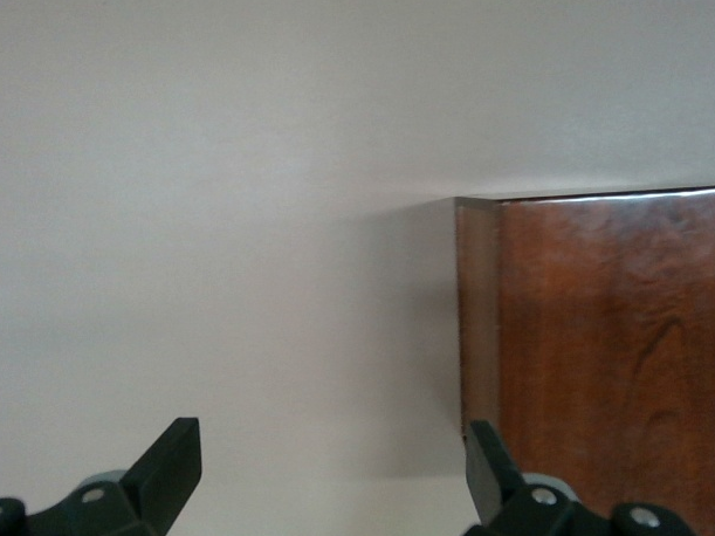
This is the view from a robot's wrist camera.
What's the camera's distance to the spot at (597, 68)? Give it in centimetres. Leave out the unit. 56.5
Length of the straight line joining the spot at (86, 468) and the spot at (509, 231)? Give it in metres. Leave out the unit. 0.711
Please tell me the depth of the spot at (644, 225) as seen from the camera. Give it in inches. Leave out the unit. 15.2
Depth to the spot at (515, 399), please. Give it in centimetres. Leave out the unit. 41.8
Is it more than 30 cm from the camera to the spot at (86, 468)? Yes.
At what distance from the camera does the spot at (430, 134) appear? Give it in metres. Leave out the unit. 0.587
